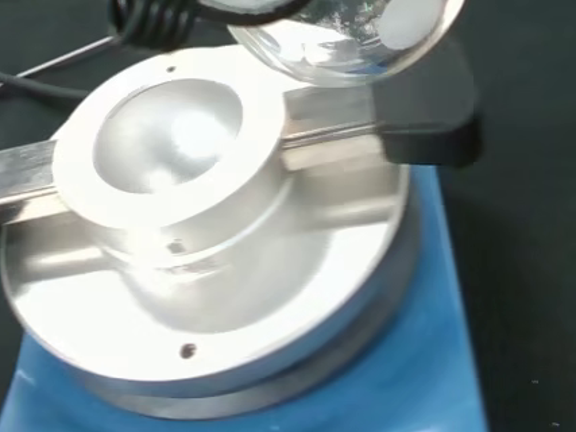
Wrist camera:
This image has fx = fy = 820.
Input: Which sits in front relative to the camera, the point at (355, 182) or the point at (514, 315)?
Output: the point at (355, 182)
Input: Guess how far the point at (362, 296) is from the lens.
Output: about 24.7 cm
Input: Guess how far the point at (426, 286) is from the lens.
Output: about 27.5 cm
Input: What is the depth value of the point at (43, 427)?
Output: about 27.5 cm
